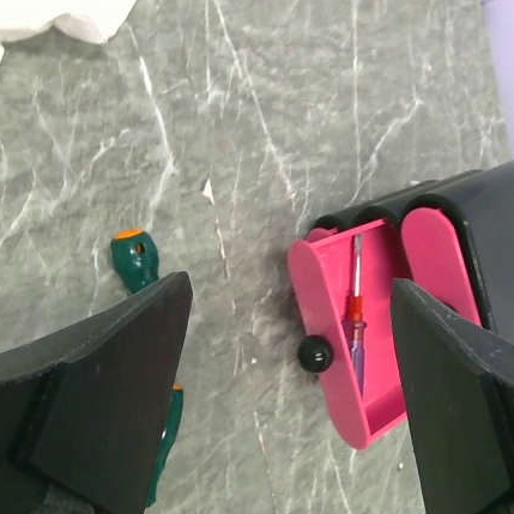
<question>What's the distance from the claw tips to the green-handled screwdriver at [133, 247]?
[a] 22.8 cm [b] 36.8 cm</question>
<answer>a</answer>
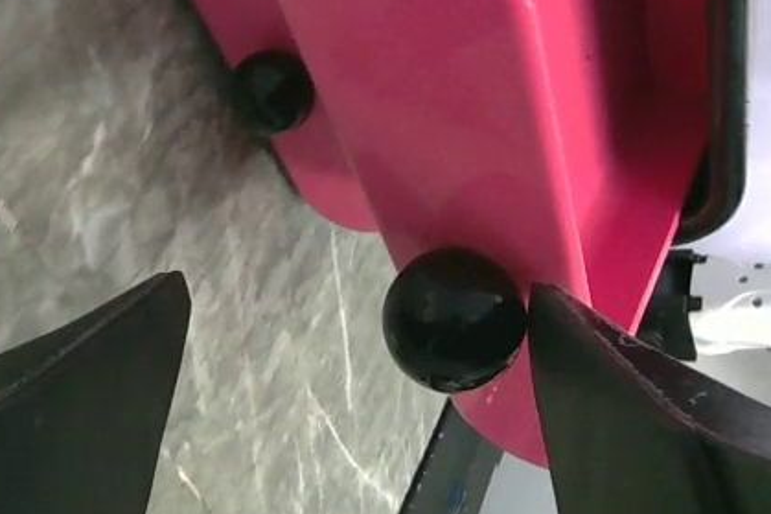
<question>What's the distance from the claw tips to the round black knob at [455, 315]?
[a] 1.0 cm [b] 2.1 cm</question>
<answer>b</answer>
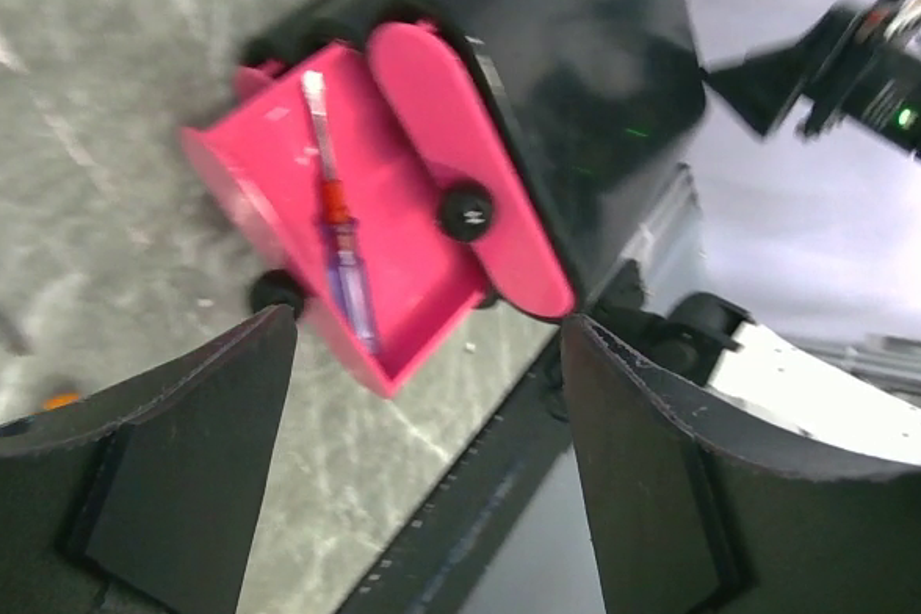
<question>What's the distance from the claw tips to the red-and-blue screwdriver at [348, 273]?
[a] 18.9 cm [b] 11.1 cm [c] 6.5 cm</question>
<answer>a</answer>
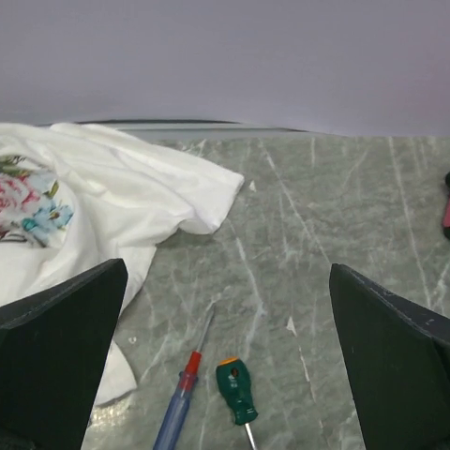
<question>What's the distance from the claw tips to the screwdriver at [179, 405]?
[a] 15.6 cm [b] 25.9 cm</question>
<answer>b</answer>
